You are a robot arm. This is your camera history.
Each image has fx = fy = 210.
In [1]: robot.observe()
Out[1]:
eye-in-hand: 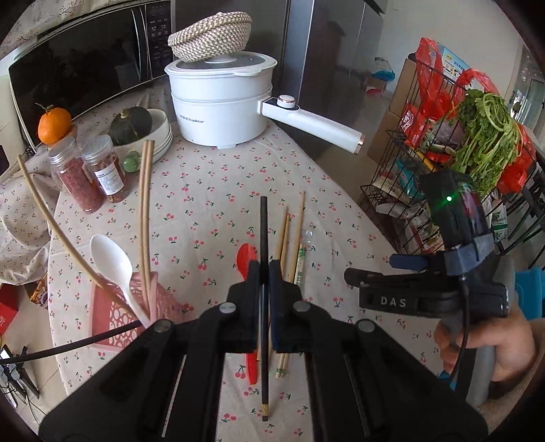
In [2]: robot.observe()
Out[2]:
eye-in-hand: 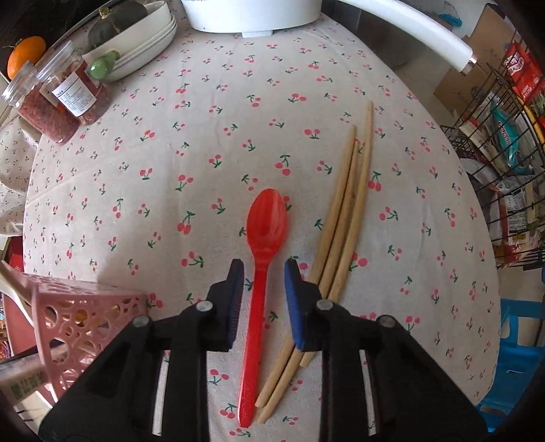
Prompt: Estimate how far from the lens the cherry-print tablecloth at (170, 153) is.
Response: approximately 164 mm

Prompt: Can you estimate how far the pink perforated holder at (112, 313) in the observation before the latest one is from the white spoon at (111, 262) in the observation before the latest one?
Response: approximately 71 mm

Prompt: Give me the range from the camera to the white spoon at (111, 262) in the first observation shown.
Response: approximately 140 mm

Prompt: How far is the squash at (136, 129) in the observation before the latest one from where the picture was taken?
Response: approximately 326 mm

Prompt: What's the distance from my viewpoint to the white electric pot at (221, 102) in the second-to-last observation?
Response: approximately 332 mm

